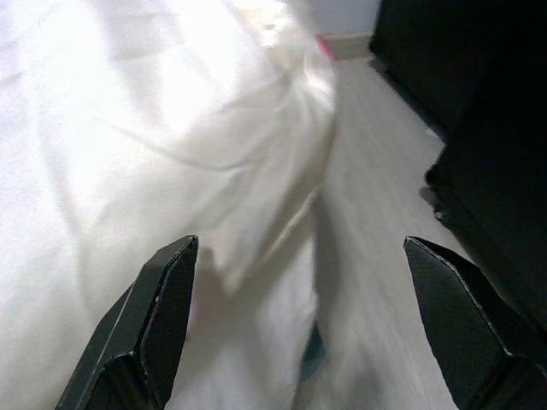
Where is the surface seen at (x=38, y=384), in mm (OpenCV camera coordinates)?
(-64, 50, 92)

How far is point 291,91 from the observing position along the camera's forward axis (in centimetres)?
17.0

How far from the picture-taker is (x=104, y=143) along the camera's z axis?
4.57 inches

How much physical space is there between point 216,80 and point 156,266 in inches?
3.83

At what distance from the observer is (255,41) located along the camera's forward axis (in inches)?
7.17

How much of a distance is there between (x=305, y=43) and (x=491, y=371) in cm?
17.3

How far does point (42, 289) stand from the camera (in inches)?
3.67

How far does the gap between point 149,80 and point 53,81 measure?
1.35 inches

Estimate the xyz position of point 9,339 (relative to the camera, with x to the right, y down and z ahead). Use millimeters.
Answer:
(-69, 36, 88)

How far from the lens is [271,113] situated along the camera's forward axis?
0.157 meters

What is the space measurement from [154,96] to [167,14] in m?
0.076

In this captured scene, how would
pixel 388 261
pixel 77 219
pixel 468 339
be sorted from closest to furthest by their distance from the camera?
pixel 468 339 < pixel 77 219 < pixel 388 261

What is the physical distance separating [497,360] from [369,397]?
0.500m

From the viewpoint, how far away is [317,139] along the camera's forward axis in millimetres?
172

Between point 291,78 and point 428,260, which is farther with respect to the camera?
point 291,78

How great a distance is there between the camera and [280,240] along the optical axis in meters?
0.161

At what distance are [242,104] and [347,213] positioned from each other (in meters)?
0.611

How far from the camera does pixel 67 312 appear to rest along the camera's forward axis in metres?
0.095

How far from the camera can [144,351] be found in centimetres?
6.5

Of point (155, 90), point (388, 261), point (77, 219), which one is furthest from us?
point (388, 261)

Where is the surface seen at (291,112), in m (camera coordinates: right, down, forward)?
(0.007, -0.042, 0.165)

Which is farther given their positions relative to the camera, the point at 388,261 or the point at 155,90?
the point at 388,261

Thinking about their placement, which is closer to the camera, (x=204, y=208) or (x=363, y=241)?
(x=204, y=208)
